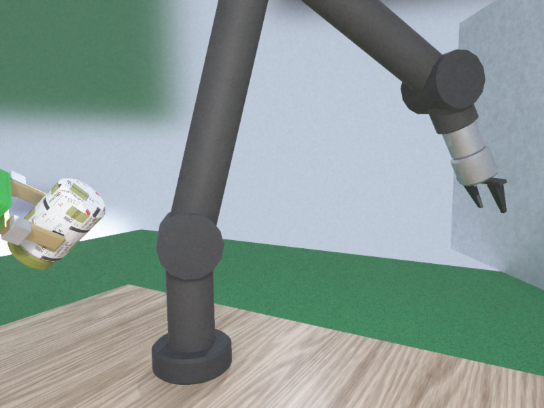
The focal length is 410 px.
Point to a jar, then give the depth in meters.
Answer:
[62, 217], 0.474 meters

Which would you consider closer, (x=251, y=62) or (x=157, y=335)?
(x=251, y=62)

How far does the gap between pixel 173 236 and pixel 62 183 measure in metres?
0.141

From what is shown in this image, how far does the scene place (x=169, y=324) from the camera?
1.847 feet

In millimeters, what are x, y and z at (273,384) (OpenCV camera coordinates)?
(1, 235, 538)

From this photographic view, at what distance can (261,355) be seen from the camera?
0.617m

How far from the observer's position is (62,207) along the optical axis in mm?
472

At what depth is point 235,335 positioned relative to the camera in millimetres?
687

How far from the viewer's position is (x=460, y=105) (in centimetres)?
60.8

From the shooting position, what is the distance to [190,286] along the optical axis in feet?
1.787

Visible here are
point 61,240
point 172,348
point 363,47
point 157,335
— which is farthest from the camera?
point 157,335

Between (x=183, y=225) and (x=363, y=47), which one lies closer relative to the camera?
(x=183, y=225)

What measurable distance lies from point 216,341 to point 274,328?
0.152 m

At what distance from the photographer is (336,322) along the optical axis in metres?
2.676

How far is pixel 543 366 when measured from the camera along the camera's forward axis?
2092 millimetres

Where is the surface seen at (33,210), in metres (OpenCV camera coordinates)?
(-0.280, 0.008, 0.486)

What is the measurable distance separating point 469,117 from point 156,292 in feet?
2.308

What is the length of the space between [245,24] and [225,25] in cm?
2.5
